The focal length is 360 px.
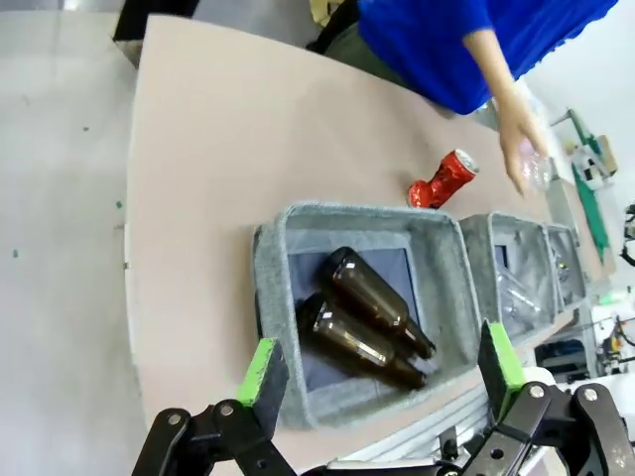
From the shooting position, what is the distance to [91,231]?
3.257 feet

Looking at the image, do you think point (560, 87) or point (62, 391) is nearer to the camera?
point (62, 391)

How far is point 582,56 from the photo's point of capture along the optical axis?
1828mm

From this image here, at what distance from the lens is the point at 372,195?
533 mm

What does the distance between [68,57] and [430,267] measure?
4.967 ft

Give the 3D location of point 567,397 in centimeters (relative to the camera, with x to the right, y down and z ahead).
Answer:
(7.6, 4.7, 8.4)

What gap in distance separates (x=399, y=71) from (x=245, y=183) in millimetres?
495

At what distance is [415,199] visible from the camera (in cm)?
56.1

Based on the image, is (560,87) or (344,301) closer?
(344,301)

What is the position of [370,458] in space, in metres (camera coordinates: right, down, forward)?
(0.093, 0.381, 0.555)

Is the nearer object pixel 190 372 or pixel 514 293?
pixel 190 372

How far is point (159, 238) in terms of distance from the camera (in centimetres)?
34.0

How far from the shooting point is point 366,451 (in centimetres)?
55.6

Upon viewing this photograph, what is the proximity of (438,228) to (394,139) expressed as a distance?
7.98 inches

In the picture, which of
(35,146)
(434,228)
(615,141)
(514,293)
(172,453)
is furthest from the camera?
(615,141)

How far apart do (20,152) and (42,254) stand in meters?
0.382

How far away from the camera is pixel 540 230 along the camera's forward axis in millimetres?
664

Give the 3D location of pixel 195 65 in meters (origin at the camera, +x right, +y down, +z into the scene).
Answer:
(-0.163, -0.237, 0.420)

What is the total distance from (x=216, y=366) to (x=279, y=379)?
0.239 metres

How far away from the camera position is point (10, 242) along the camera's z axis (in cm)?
82.0

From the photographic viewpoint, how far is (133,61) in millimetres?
1224

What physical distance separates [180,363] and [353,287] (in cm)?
20.2

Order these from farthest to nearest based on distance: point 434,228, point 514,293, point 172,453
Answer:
point 514,293
point 434,228
point 172,453
